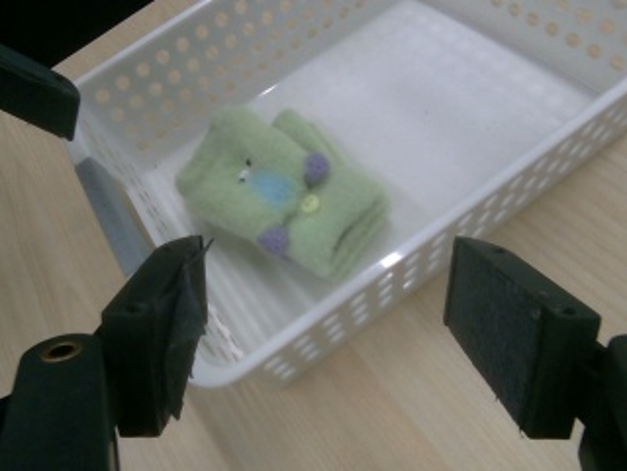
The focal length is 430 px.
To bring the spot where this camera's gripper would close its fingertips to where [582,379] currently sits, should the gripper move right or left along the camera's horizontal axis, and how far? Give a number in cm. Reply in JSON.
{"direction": "right", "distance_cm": 4.1}

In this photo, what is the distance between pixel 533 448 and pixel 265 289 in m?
0.152

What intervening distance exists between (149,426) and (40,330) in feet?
0.830

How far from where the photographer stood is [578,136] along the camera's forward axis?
20.3cm

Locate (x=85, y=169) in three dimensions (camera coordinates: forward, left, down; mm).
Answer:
(211, 117, -34)

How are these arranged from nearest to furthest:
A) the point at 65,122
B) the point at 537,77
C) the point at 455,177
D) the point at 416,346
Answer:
the point at 65,122 → the point at 416,346 → the point at 455,177 → the point at 537,77

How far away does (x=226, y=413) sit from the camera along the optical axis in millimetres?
224

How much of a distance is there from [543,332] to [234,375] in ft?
0.352

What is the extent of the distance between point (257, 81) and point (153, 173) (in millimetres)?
105

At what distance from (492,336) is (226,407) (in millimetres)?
178

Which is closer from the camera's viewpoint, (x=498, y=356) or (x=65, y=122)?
(x=498, y=356)

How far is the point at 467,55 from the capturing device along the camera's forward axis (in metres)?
0.307

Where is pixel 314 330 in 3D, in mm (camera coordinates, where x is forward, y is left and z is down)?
(177, 0, 39)

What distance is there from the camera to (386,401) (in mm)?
213

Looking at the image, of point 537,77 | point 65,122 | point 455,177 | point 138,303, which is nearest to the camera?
point 138,303

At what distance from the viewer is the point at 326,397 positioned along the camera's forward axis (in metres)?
0.219

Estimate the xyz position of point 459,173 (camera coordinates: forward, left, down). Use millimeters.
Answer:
(265, -88, -38)

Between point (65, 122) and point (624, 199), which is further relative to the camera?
point (624, 199)

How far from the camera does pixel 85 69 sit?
15.22 inches

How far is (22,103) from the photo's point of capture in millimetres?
160

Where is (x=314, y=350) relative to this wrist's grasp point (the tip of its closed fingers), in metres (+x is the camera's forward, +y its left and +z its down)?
(0.091, 0.002, 0.048)

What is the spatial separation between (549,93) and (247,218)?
0.209 m

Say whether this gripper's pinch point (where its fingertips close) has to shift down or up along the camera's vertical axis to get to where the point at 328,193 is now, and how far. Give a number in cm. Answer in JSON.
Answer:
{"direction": "up", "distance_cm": 2.9}

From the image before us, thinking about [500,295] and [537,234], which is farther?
[537,234]

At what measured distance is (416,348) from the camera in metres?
0.223

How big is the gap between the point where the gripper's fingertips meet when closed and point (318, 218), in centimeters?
11.4

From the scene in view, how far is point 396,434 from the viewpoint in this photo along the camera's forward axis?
8.11 inches
